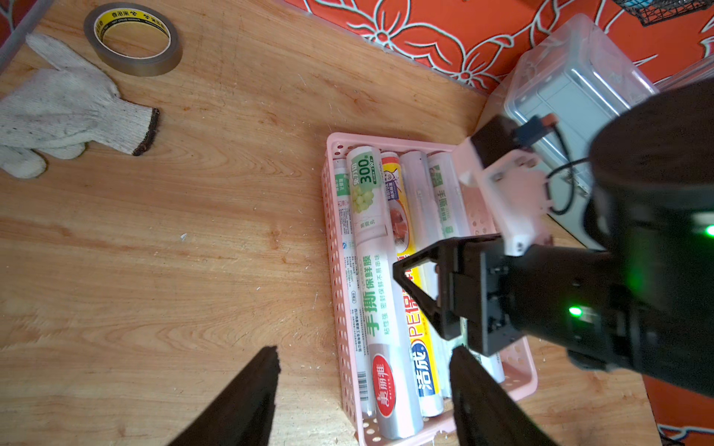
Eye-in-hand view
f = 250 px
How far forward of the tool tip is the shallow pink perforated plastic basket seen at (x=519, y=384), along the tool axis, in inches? 5.3in.
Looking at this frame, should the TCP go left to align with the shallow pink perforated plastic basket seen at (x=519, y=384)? No.
